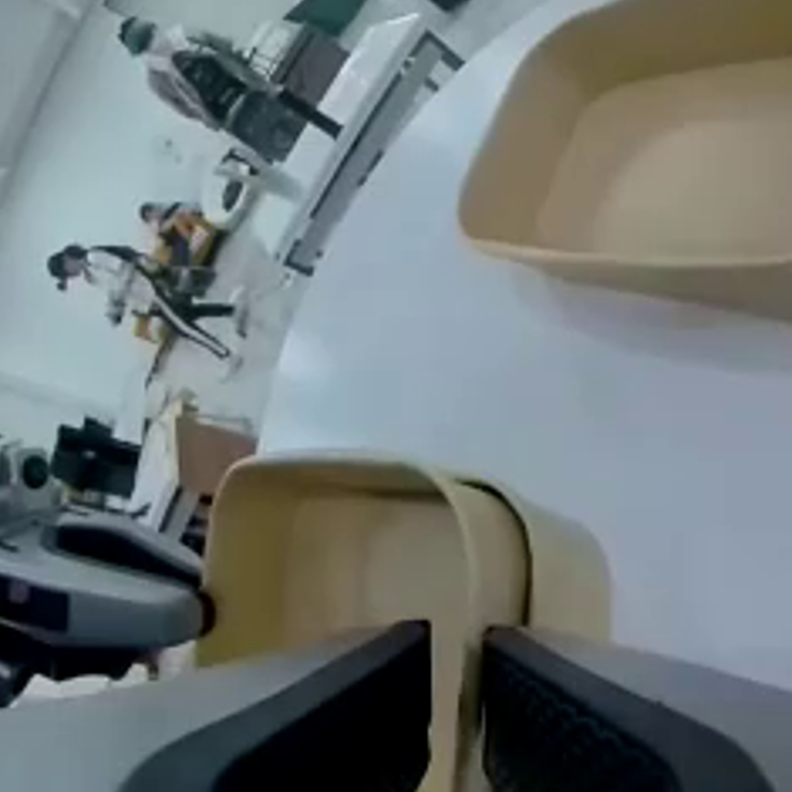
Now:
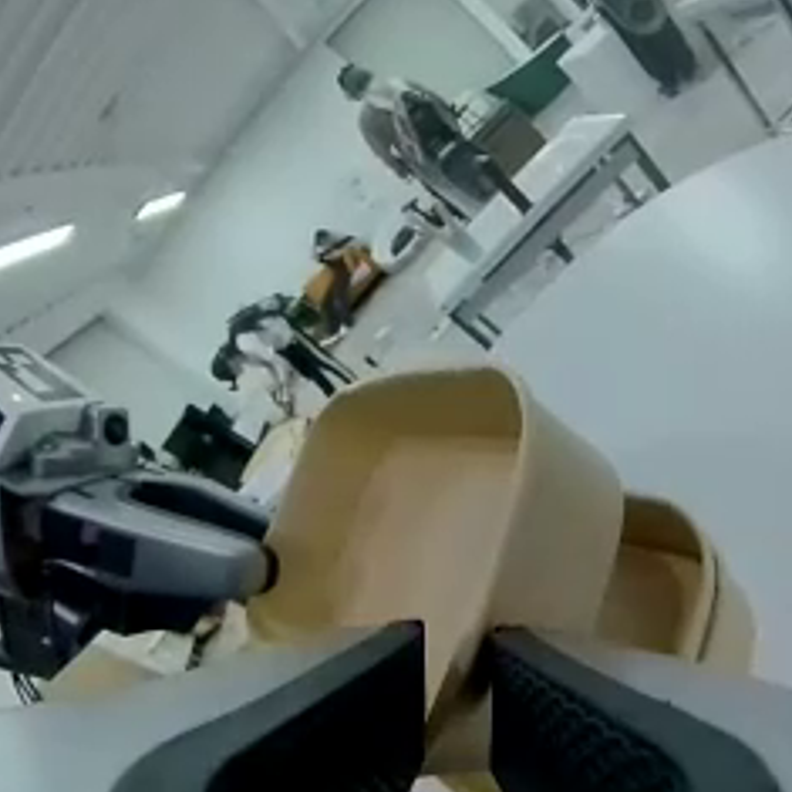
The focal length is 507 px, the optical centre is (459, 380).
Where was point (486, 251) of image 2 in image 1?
[307, 186]
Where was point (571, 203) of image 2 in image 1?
[382, 116]
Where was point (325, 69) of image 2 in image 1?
[107, 31]
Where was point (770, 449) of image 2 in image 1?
[585, 339]
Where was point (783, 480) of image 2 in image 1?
[604, 372]
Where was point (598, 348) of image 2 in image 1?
[401, 265]
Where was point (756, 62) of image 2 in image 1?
out of view
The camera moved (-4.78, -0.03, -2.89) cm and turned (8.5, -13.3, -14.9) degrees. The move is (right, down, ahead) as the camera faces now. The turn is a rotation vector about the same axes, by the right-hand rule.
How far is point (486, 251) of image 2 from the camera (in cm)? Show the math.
Match in image 1: (307, 186)
Lens distortion: too large to triangulate
Depth by eye ≈ 129.1 cm
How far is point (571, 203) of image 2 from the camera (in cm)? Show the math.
Match in image 1: (382, 116)
Lens distortion: too large to triangulate
Depth by eye ≈ 124.1 cm
